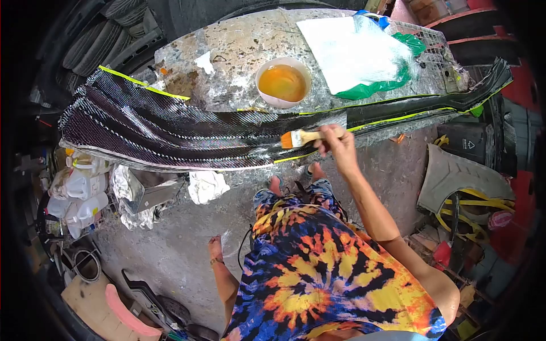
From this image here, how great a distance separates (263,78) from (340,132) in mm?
384

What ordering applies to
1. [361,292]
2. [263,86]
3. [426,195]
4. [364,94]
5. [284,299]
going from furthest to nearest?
[426,195] → [263,86] → [364,94] → [284,299] → [361,292]

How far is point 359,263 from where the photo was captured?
0.786ft

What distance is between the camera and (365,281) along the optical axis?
0.656 feet

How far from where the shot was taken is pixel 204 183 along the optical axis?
0.586 meters

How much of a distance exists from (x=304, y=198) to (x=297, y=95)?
0.373m

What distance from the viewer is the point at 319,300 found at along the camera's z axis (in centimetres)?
19.2

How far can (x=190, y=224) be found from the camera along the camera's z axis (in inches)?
56.11

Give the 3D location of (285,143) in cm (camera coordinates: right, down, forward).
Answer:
(0.9, -6.4, 42.6)

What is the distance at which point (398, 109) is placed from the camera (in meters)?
0.552

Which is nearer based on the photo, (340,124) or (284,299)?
(284,299)

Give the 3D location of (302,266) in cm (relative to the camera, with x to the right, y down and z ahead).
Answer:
(4.0, 17.9, 28.7)

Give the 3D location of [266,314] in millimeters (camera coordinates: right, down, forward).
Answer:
(-22, 219, 196)

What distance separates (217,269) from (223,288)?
0.082 m

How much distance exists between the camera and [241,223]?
1.471 meters

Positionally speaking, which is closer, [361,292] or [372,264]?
[361,292]

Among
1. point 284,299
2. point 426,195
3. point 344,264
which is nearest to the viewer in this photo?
point 284,299

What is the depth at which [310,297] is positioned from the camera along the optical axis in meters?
0.203

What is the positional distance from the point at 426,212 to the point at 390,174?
115.8 centimetres

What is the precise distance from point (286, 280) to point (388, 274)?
16.9cm

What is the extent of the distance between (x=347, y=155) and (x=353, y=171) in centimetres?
3.8

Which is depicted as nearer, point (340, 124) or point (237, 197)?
point (340, 124)

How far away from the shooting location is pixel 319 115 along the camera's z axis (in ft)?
1.496
